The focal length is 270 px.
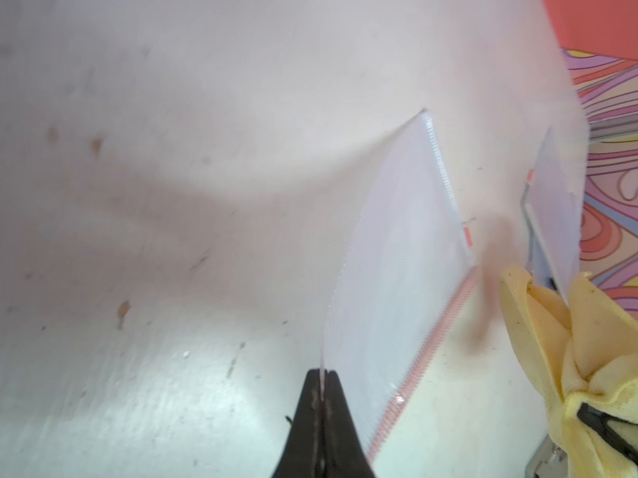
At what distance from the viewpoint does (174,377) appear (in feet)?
0.404

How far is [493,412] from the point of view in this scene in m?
0.344

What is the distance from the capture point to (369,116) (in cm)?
18.6

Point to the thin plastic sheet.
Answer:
(398, 269)

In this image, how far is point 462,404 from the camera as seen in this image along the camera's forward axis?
292 mm

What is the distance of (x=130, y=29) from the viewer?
10.6cm

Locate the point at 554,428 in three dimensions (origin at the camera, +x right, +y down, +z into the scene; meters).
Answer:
(0.198, 0.149, 0.226)

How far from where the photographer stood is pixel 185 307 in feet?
0.408

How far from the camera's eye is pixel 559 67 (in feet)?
1.501

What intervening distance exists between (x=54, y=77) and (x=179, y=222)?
6.2cm

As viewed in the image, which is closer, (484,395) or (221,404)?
(221,404)

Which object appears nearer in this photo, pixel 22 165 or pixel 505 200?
pixel 22 165

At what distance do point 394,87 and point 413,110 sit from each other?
1.06 inches

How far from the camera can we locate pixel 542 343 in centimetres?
23.8

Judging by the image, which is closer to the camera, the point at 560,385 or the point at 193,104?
the point at 193,104

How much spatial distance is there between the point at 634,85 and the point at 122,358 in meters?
0.903

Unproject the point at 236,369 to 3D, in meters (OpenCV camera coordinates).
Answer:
(-0.043, 0.064, 0.140)

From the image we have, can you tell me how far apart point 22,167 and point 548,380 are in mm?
359
